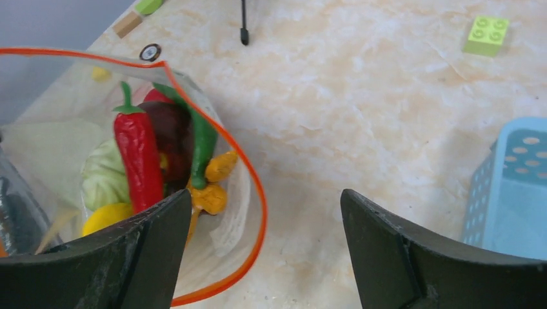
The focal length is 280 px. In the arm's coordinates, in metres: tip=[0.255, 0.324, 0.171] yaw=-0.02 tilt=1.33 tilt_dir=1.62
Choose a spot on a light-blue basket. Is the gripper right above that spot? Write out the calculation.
Light-blue basket: pixel (506, 214)
Spot straight below the gripper: (308, 241)
Error right in the picture ≈ 0.179 m
Error up in the picture ≈ 0.015 m
Picture right, in the arm's axes = (cos(yaw), sin(yaw)) = (cos(-0.02), sin(-0.02)) = (1.000, -0.020)
Picture up, in the arm's axes = (-sin(yaw), cos(yaw)) = (0.020, 1.000)
Move = error right × picture right + error up × picture up = 0.179 × (1.000, -0.020) + 0.015 × (0.020, 1.000) = (0.179, 0.011) m
Goal = tip + move = (0.255, 0.324) + (0.179, 0.011) = (0.434, 0.335) m
Distance to move = √(0.179² + 0.011²) = 0.179 m
Lined up (within 0.02 m)? 0.179 ≥ 0.02, so no
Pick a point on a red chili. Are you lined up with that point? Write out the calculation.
Red chili: pixel (133, 130)
Spot straight below the gripper: (308, 241)
Error right in the picture ≈ -0.095 m
Error up in the picture ≈ 0.053 m
Picture right, in the arm's axes = (cos(yaw), sin(yaw)) = (cos(-0.02), sin(-0.02)) = (1.000, -0.020)
Picture up, in the arm's axes = (-sin(yaw), cos(yaw)) = (0.020, 1.000)
Move = error right × picture right + error up × picture up = -0.095 × (1.000, -0.020) + 0.053 × (0.020, 1.000) = (-0.094, 0.055) m
Goal = tip + move = (0.255, 0.324) + (-0.094, 0.055) = (0.161, 0.379) m
Distance to move = √((-0.094)² + 0.055²) = 0.109 m
Lined up (within 0.02 m)? 0.109 ≥ 0.02, so no
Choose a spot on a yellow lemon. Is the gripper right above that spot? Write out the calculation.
Yellow lemon: pixel (113, 212)
Spot straight below the gripper: (308, 241)
Error right in the picture ≈ -0.159 m
Error up in the picture ≈ 0.016 m
Picture right, in the arm's axes = (cos(yaw), sin(yaw)) = (cos(-0.02), sin(-0.02)) = (1.000, -0.020)
Picture up, in the arm's axes = (-sin(yaw), cos(yaw)) = (0.020, 1.000)
Move = error right × picture right + error up × picture up = -0.159 × (1.000, -0.020) + 0.016 × (0.020, 1.000) = (-0.159, 0.019) m
Goal = tip + move = (0.255, 0.324) + (-0.159, 0.019) = (0.096, 0.343) m
Distance to move = √((-0.159)² + 0.019²) = 0.160 m
Lined up (within 0.02 m)? 0.160 ≥ 0.02, so no
